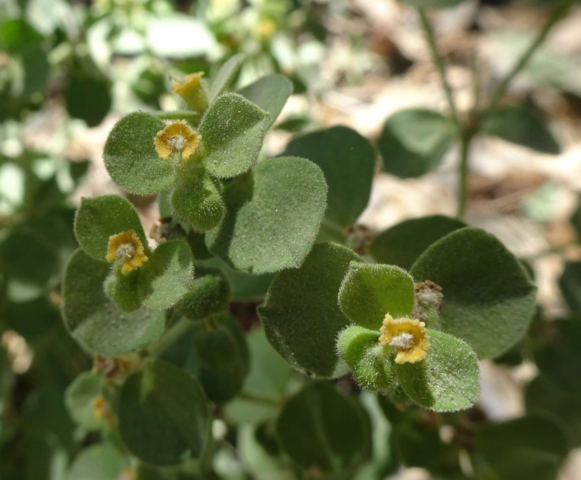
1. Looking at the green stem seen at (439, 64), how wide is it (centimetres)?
0.1 cm
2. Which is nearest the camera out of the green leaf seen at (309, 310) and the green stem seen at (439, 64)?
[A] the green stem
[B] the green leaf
[B] the green leaf
